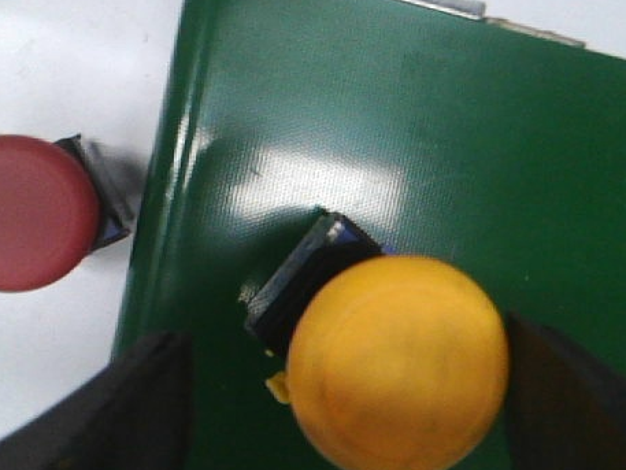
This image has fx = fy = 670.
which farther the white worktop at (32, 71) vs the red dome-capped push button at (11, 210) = white worktop
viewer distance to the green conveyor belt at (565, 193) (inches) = 7.5
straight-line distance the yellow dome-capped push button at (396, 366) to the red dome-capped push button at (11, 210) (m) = 0.102
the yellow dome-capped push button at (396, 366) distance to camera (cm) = 12.1
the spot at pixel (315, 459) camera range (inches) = 7.4
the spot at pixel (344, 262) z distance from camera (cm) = 16.8
